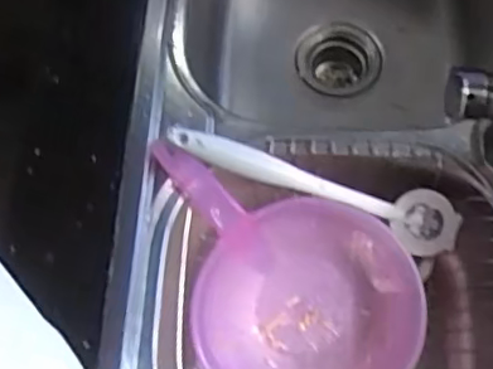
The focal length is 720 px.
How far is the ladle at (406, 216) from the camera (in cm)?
68.9
